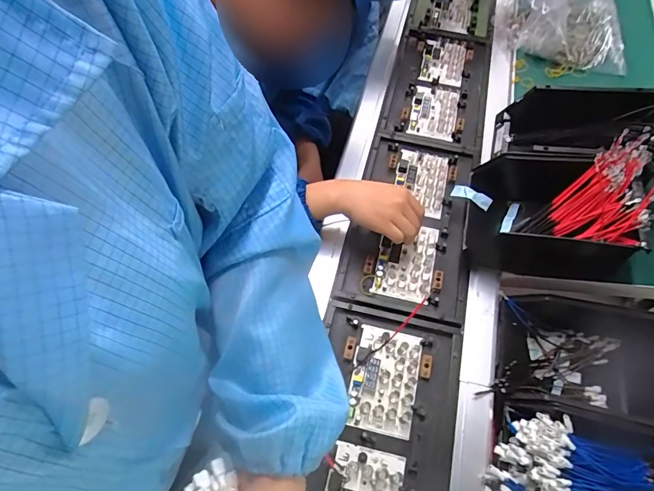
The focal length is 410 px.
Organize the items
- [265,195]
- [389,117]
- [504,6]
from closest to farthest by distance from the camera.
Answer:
[265,195]
[389,117]
[504,6]

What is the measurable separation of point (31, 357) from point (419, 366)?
1.618 feet

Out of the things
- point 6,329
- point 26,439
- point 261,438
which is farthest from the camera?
point 261,438

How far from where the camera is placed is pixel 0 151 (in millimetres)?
137

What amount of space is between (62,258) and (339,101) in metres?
1.055

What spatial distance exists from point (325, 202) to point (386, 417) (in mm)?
308

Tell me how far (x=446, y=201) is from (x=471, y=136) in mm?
169

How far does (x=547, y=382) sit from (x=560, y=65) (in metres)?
0.652

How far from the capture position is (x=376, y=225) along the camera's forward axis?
58.3 centimetres

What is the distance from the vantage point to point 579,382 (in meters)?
0.621

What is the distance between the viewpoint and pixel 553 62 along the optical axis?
84.0 cm

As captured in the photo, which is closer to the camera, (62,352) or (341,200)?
(62,352)

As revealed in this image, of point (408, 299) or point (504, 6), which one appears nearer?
point (408, 299)

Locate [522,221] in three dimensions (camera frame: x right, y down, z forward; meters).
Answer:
(0.327, -0.041, 0.658)

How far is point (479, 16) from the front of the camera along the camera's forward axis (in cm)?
91.2

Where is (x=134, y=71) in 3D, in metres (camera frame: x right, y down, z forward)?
(-0.087, -0.080, 0.192)

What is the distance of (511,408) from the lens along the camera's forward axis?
0.544 meters

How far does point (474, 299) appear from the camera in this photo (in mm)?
603

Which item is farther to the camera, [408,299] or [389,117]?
[389,117]

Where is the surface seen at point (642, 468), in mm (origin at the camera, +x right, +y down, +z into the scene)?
(409, 287, 506)

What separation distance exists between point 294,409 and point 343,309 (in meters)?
0.336

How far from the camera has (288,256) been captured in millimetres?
327

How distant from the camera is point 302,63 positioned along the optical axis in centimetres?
65.3
